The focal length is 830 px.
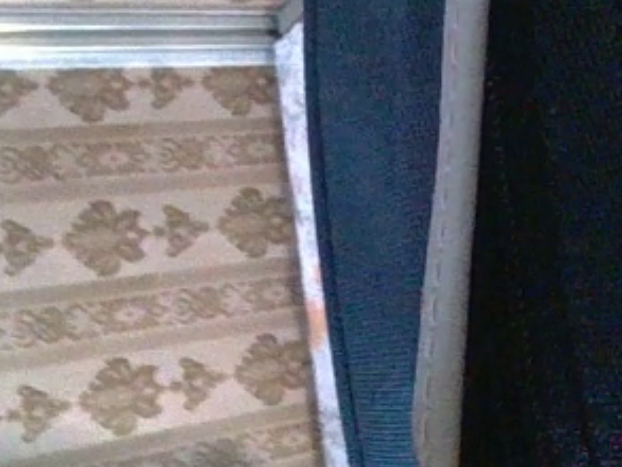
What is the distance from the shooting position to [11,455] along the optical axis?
2.442ft

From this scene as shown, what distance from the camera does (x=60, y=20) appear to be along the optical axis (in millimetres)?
747

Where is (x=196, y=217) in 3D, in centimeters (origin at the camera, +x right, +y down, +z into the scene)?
(-10.5, -1.6, 80.6)

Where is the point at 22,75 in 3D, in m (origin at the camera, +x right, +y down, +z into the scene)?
(-0.251, -0.140, 0.765)

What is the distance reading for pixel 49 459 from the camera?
0.754m

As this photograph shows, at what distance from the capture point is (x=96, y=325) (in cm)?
77.2

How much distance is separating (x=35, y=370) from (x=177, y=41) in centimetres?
31.8

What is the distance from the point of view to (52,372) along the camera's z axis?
0.759 meters

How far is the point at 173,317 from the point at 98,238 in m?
0.097

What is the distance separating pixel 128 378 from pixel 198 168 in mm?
202

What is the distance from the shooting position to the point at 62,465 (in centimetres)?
75.6

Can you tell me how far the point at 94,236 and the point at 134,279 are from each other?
0.052 meters

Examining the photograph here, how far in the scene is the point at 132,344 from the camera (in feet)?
2.563

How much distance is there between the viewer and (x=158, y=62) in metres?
0.800

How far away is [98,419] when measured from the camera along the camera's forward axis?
2.519 feet

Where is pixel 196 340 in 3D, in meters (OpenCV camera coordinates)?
(-0.103, 0.099, 0.799)

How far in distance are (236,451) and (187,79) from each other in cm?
35.4
